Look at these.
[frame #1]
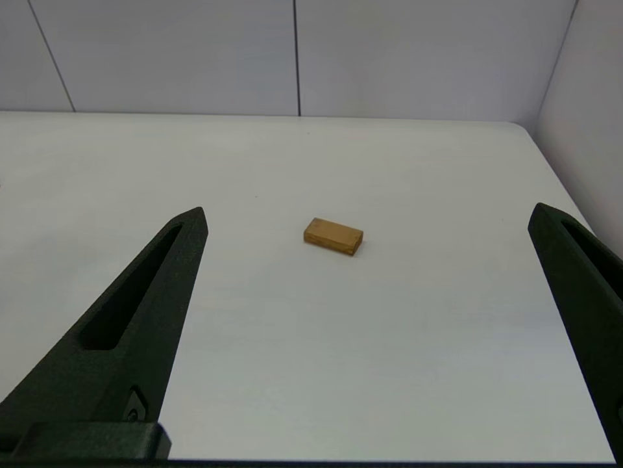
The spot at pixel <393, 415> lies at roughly 0.305m from the camera.
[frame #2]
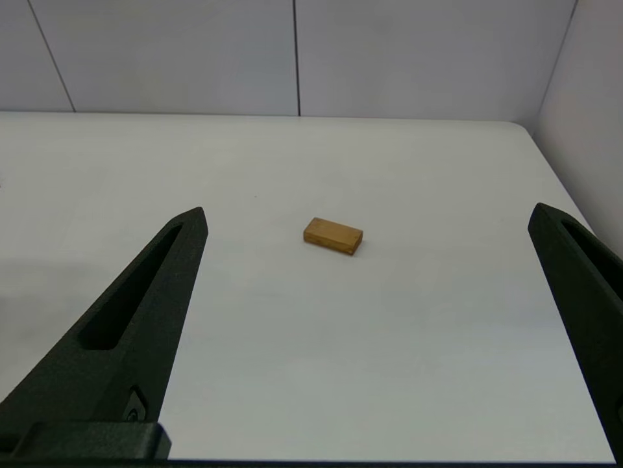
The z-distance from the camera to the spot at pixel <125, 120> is 0.737m.
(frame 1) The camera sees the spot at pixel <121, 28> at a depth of 0.645m.
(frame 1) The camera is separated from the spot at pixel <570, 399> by 0.307m.
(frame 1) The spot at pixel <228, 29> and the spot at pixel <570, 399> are 0.627m apart.
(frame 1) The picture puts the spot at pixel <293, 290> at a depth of 0.409m.
